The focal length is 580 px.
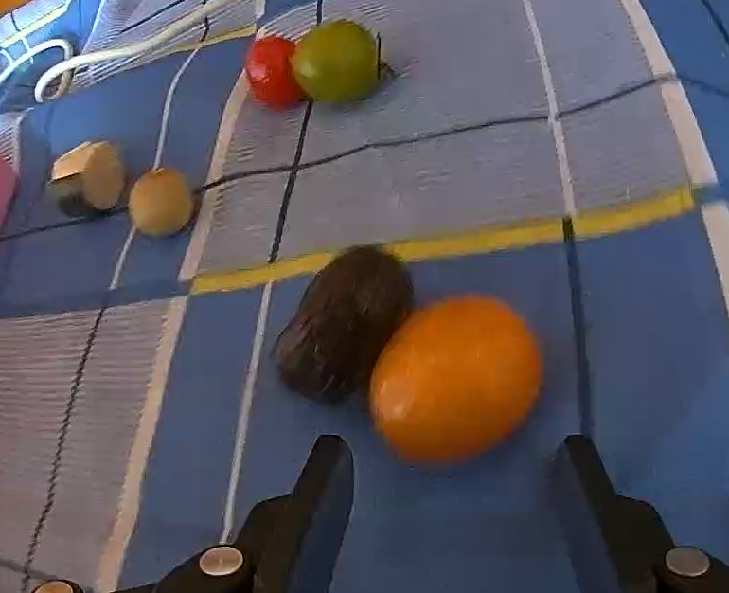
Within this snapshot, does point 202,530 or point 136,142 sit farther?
point 136,142

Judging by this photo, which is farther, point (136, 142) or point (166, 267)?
point (136, 142)

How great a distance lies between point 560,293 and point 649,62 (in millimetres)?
96

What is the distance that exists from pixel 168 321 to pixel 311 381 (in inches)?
3.27

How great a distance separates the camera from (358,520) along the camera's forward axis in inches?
5.24

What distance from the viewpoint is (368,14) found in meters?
0.243

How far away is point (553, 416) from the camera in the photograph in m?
0.128

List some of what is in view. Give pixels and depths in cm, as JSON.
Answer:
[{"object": "orange fruit", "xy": [456, 375], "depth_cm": 11.5}]

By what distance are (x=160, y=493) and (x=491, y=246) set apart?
0.396 ft

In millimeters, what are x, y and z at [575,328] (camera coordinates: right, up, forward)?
(52, -8, 138)

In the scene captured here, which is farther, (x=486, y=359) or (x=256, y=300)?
(x=256, y=300)

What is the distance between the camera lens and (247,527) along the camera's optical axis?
3.56 inches

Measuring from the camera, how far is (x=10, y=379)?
0.216m

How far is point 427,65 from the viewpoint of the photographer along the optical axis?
0.695 feet

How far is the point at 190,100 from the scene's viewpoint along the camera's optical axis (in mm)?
262

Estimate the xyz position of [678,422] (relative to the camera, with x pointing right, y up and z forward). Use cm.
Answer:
(6.9, -2.9, 11.4)

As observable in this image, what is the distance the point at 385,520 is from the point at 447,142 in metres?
0.121

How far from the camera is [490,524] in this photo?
120mm
